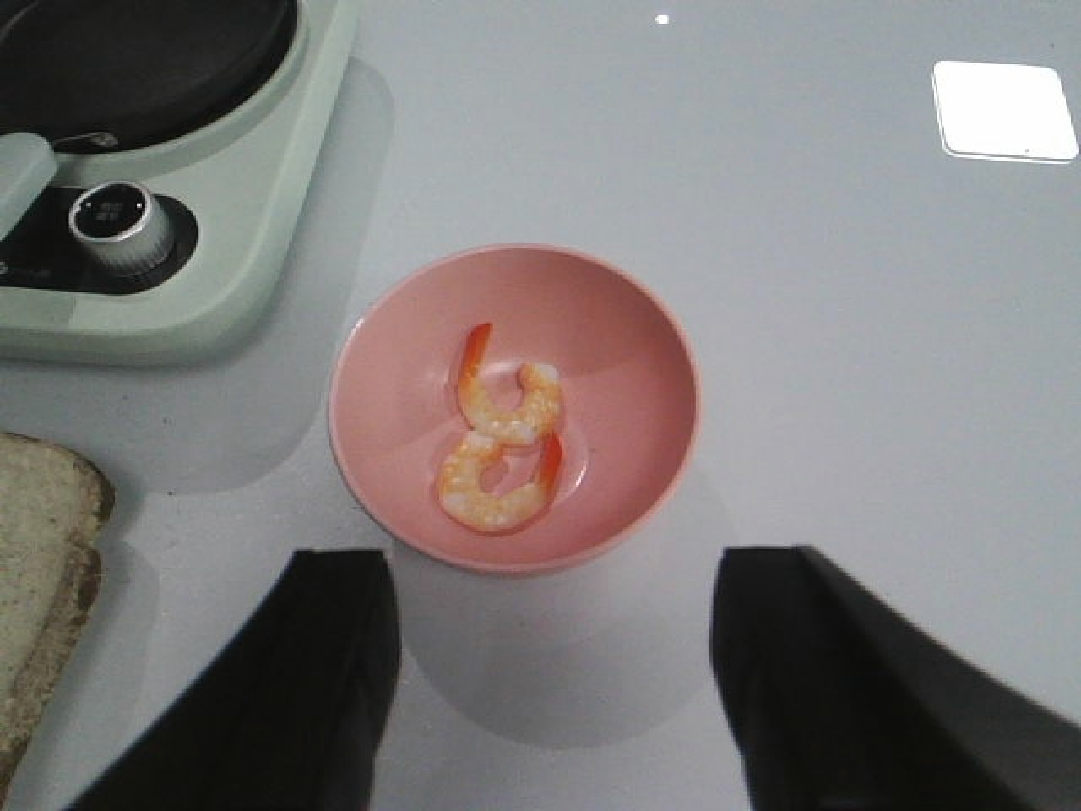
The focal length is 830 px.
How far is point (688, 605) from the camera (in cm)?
32.4
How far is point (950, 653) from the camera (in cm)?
8.5
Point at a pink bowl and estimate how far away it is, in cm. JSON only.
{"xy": [561, 308], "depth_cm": 34.9}
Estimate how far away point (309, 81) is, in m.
0.385
